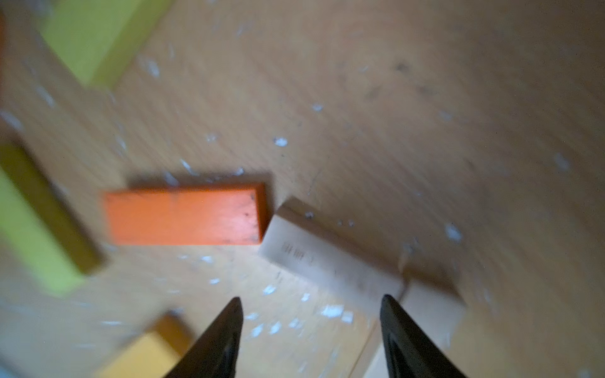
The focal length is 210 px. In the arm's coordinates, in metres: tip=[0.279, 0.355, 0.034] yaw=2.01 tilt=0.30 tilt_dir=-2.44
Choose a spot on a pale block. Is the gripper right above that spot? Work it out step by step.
Pale block: pixel (327, 261)
Spot straight below the gripper: (308, 286)
Gap right in the image ≈ 0.010 m
Gap up in the image ≈ 0.013 m
Image right, in the arm's axes = (cos(yaw), sin(yaw)) = (cos(2.01), sin(2.01)) = (-0.425, 0.905)
Image up, in the arm's axes = (-sin(yaw), cos(yaw)) = (-0.905, -0.425)
Move = gap right · image right + gap up · image up = 0.010 · (-0.425, 0.905) + 0.013 · (-0.905, -0.425) = (-0.016, 0.004) m
New position = tip + move = (0.279, 0.355) + (-0.016, 0.004) = (0.263, 0.359) m
Length of the move = √((-0.016)² + 0.004²) = 0.016 m
Lined up (within 0.02 m)? 0.016 < 0.02, so yes
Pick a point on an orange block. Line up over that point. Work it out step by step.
Orange block: pixel (185, 217)
Spot straight below the gripper: (308, 286)
Gap right in the image ≈ -0.061 m
Gap up in the image ≈ 0.034 m
Image right, in the arm's axes = (cos(yaw), sin(yaw)) = (cos(2.01), sin(2.01)) = (-0.425, 0.905)
Image up, in the arm's axes = (-sin(yaw), cos(yaw)) = (-0.905, -0.425)
Move = gap right · image right + gap up · image up = -0.061 · (-0.425, 0.905) + 0.034 · (-0.905, -0.425) = (-0.005, -0.070) m
New position = tip + move = (0.279, 0.355) + (-0.005, -0.070) = (0.274, 0.285) m
Length of the move = √((-0.005)² + (-0.070)²) = 0.070 m
Lined up before moving (within 0.02 m)? 0.070 ≥ 0.02, so no
